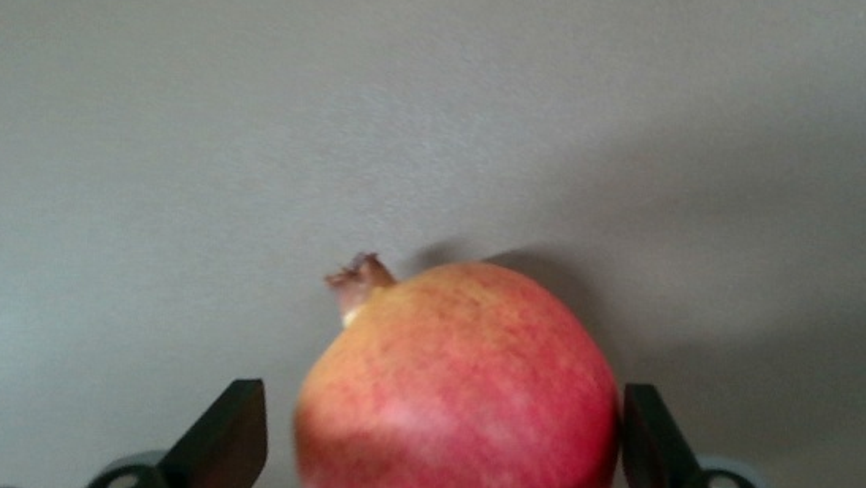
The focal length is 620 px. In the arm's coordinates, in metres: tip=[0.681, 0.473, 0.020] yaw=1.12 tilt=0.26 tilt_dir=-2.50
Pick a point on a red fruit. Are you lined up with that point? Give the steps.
Red fruit: pixel (453, 411)
Going straight down, the gripper lands at: (449, 398)
Offset right in the image ≈ 0.013 m
Offset up in the image ≈ 0.013 m (measured parallel to the ground, though from here the point appears below the landing spot)
Image right, in the arm's axes = (cos(yaw), sin(yaw)) = (cos(1.12), sin(1.12)) = (0.436, 0.900)
Image up, in the arm's axes = (-sin(yaw), cos(yaw)) = (-0.900, 0.436)
Move = offset right * image right + offset up * image up = 0.013 * (0.436, 0.900) + 0.013 * (-0.900, 0.436) = (-0.006, 0.017) m
Target = tip + move = (0.681, 0.473) + (-0.006, 0.017) = (0.675, 0.490) m
Length of the move = sqrt((-0.006)^2 + 0.017^2) = 0.018 m
Lined up (within 0.02 m)? 0.018 < 0.02, so yes
